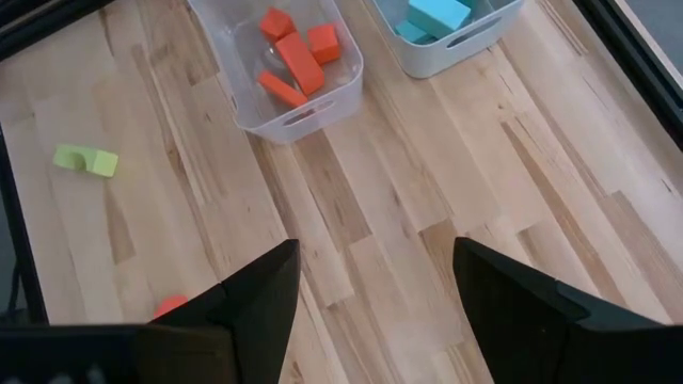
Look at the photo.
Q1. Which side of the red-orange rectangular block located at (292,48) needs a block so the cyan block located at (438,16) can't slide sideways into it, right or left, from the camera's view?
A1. Right.

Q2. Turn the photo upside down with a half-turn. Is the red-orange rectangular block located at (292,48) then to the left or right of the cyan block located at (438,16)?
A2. Right.

